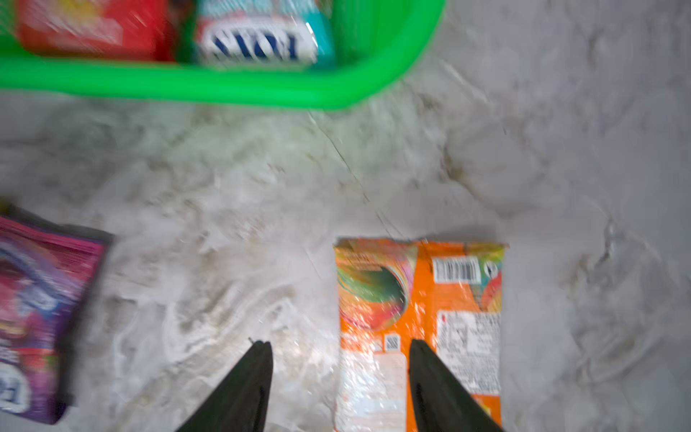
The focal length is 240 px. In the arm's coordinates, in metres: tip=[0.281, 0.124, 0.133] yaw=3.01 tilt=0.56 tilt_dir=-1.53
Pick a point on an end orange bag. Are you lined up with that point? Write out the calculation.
End orange bag: at (421, 290)
Where the gripper would land: (354, 295)
Gap right in the picture: about 0.051 m
Gap up in the picture: about 0.005 m
Picture right, in the arm's axes = (cos(yaw), sin(yaw)) = (cos(3.01), sin(3.01)) = (-0.991, 0.131)
Picture up, in the arm's axes = (-sin(yaw), cos(yaw)) = (-0.131, -0.991)
Move = gap right * picture right + gap up * picture up = 0.051 * (-0.991, 0.131) + 0.005 * (-0.131, -0.991) = (-0.051, 0.002) m
New position = tip + move = (0.281, 0.124) + (-0.051, 0.002) = (0.230, 0.126) m
Length of the move = sqrt((-0.051)^2 + 0.002^2) = 0.051 m
Lined up (within 0.02 m)? 0.051 >= 0.02, so no
